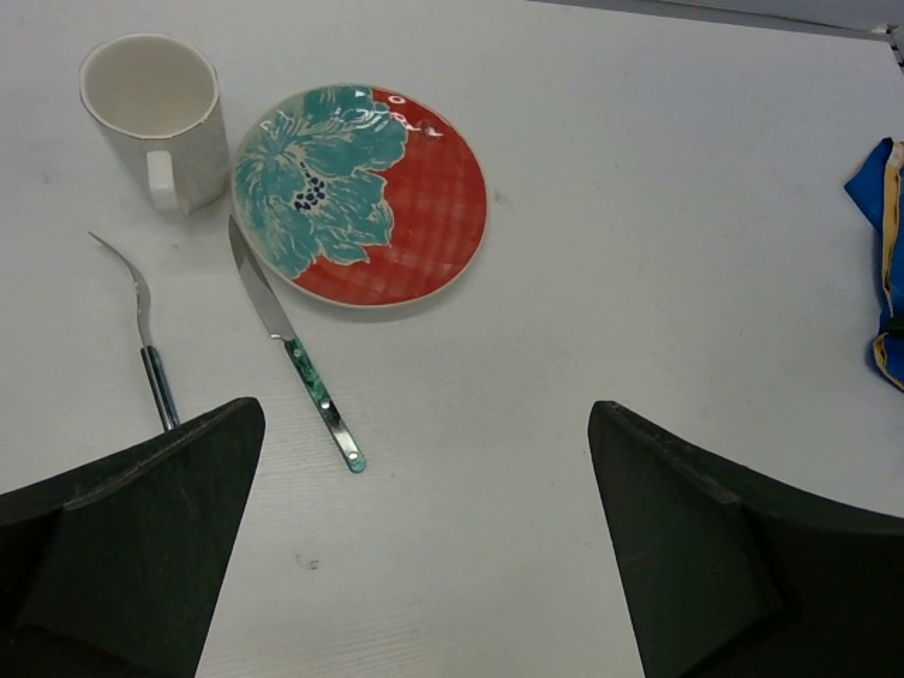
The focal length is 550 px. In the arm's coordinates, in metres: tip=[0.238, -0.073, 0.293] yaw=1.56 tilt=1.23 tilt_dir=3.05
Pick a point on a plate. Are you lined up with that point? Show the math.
Plate: pixel (359, 189)
Going straight down, the gripper lands at: (347, 493)
Offset right in the image ≈ -0.009 m (as if seen from straight overhead; perspective puts the point's pixel right of the landing spot)
Offset up in the image ≈ 0.254 m
Image right, in the arm's axes = (cos(yaw), sin(yaw)) = (cos(1.56), sin(1.56)) = (0.011, 1.000)
Image up, in the arm's axes = (-sin(yaw), cos(yaw)) = (-1.000, 0.011)
Move = offset right · image right + offset up · image up = -0.009 · (0.011, 1.000) + 0.254 · (-1.000, 0.011) = (-0.254, -0.006) m
Target = tip + move = (0.238, -0.073) + (-0.254, -0.006) = (-0.016, -0.079) m
Distance to move = √((-0.254)² + (-0.006)²) = 0.254 m
Lined up (within 0.02 m)? 0.254 ≥ 0.02, so no
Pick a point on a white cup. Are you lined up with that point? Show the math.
White cup: pixel (149, 85)
Going straight down, the gripper lands at: (347, 493)
Offset right in the image ≈ -0.162 m
Offset up in the image ≈ 0.263 m
Image right, in the arm's axes = (cos(yaw), sin(yaw)) = (cos(1.56), sin(1.56)) = (0.011, 1.000)
Image up, in the arm's axes = (-sin(yaw), cos(yaw)) = (-1.000, 0.011)
Move = offset right · image right + offset up · image up = -0.162 · (0.011, 1.000) + 0.263 · (-1.000, 0.011) = (-0.265, -0.159) m
Target = tip + move = (0.238, -0.073) + (-0.265, -0.159) = (-0.027, -0.232) m
Distance to move = √((-0.265)² + (-0.159)²) = 0.309 m
Lined up (within 0.02 m)? 0.309 ≥ 0.02, so no
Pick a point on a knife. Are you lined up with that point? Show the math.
Knife: pixel (256, 283)
Going straight down, the gripper lands at: (347, 493)
Offset right in the image ≈ -0.084 m
Offset up in the image ≈ 0.161 m
Image right, in the arm's axes = (cos(yaw), sin(yaw)) = (cos(1.56), sin(1.56)) = (0.011, 1.000)
Image up, in the arm's axes = (-sin(yaw), cos(yaw)) = (-1.000, 0.011)
Move = offset right · image right + offset up · image up = -0.084 · (0.011, 1.000) + 0.161 · (-1.000, 0.011) = (-0.162, -0.082) m
Target = tip + move = (0.238, -0.073) + (-0.162, -0.082) = (0.076, -0.155) m
Distance to move = √((-0.162)² + (-0.082)²) = 0.182 m
Lined up (within 0.02 m)? 0.182 ≥ 0.02, so no
